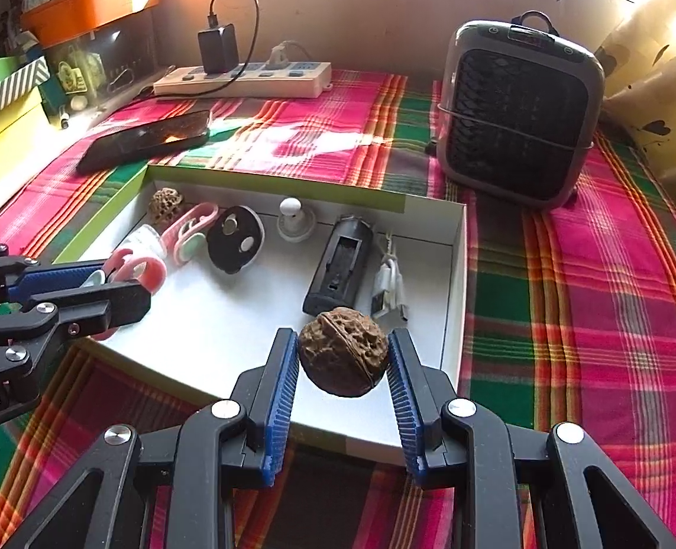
**Question:** Camera-wise, pixel <393, 344> or pixel <426, 49>, which is closer?
**Answer:** pixel <393, 344>

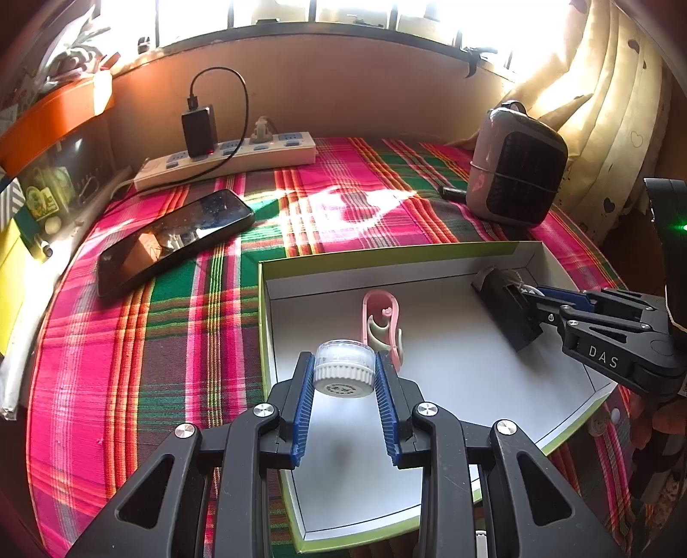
**Question:** Camera-wise, pixel <329, 262> or pixel <225, 400>, which is closer?
**Answer:** pixel <225, 400>

